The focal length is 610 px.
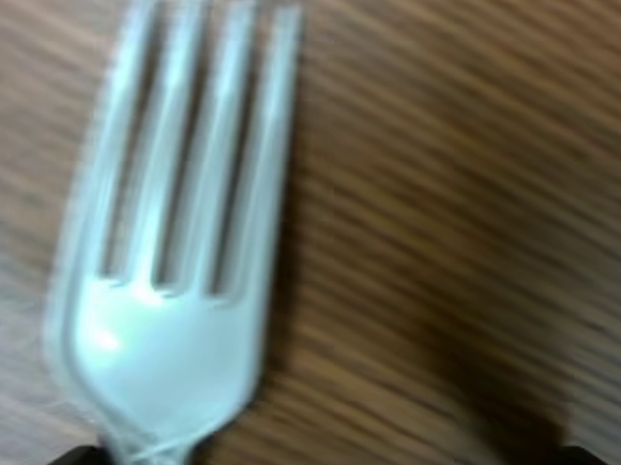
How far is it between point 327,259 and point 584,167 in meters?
0.039

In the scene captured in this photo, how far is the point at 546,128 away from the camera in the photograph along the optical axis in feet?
0.275

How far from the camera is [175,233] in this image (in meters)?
0.082

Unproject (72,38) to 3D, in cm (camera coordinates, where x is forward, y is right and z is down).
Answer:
(8.6, -3.3, -2.7)

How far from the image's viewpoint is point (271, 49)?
0.084m

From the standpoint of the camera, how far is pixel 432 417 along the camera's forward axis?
0.311 ft

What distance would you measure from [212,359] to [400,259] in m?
0.030

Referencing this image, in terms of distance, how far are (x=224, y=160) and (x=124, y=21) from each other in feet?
0.077

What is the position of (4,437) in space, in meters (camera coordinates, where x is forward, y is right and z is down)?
(0.101, -0.051, 0.034)

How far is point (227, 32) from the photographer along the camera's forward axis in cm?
8.3

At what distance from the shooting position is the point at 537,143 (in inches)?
3.33

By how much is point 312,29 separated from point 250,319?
40mm

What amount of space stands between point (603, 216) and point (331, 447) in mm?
55

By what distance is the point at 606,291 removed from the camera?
89 millimetres

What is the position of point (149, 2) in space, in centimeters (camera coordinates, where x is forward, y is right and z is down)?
(8.4, -2.1, -3.1)

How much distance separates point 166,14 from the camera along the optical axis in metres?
0.084

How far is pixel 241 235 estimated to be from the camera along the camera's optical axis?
0.270 feet

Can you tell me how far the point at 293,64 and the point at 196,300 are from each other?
1.36 inches
